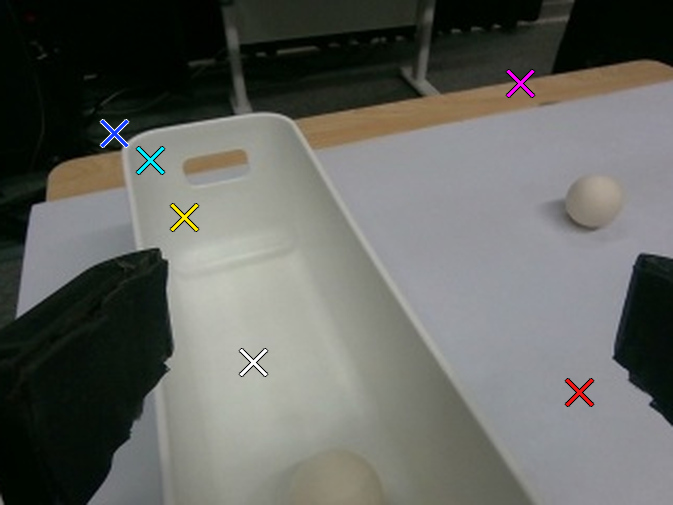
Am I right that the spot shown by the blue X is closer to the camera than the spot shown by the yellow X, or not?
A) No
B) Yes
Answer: A
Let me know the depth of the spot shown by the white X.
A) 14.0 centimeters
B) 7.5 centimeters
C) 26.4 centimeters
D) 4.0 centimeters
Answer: C
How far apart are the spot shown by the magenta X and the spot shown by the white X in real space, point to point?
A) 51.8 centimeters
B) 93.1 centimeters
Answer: A
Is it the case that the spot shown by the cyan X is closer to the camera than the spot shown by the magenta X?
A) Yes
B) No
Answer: A
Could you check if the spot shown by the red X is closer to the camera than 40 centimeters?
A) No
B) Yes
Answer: B
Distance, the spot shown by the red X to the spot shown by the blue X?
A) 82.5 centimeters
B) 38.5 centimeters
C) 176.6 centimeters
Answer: C
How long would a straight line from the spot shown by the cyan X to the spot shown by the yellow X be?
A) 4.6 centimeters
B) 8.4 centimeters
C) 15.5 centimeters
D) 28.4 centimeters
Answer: A
